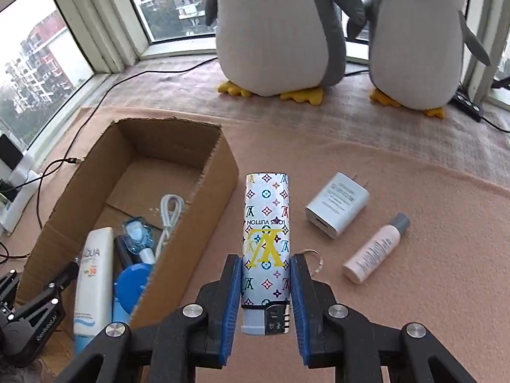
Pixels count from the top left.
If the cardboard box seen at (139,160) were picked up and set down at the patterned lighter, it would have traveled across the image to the right.
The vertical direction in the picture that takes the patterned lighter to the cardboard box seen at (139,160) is up.
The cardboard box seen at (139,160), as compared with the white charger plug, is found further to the left in the image.
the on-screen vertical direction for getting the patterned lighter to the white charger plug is up
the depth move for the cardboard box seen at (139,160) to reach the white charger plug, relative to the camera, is closer
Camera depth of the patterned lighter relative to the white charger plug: closer.
